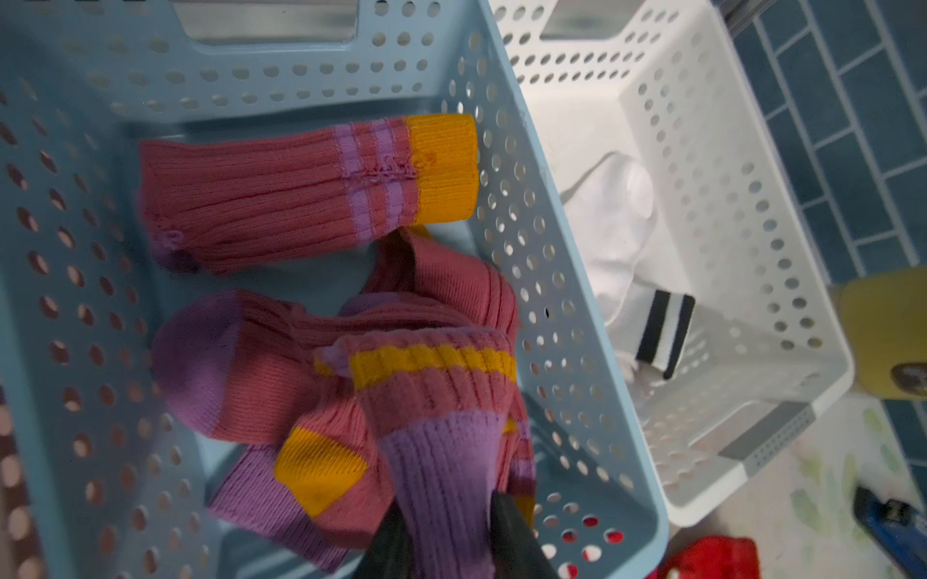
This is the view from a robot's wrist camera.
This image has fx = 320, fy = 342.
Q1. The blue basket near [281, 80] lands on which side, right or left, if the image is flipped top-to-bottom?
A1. left

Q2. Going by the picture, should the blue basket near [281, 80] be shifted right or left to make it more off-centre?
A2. left

